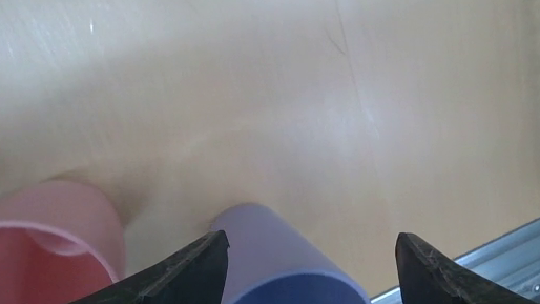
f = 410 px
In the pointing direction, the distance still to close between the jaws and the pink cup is 5.4 centimetres.
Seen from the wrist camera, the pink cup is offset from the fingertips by 16.5 centimetres to the left.
